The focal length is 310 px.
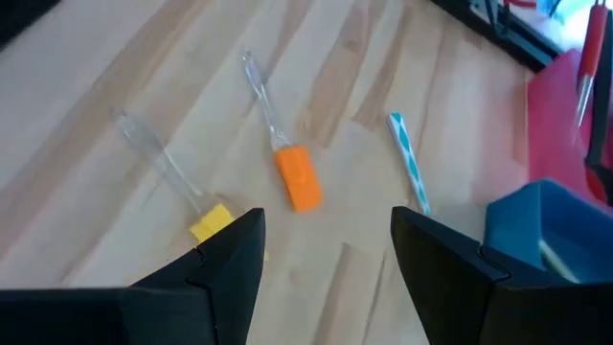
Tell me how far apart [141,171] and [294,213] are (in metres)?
0.130

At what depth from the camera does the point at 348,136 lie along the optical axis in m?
0.331

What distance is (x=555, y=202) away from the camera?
13.47 inches

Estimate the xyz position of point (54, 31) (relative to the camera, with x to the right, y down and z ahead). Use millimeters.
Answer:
(-210, -116, 258)

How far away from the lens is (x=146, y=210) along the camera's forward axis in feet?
0.779

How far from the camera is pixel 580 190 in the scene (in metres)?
0.343

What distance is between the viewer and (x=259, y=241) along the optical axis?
92mm

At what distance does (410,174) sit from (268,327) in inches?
8.22

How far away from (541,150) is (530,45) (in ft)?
0.675

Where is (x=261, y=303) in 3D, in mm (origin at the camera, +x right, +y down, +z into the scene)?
(-34, 104, 244)

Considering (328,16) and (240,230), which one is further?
(328,16)

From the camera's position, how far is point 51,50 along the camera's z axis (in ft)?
0.828

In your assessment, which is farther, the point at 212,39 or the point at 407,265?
the point at 212,39

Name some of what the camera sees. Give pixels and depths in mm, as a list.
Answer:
- orange spatula (299, 179): 286 mm
- blue-striped knife (409, 162): 340 mm

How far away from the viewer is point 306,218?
0.927ft

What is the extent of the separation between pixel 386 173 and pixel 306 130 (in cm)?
9.7

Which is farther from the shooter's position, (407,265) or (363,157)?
(363,157)

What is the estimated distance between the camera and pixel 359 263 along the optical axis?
11.26 inches
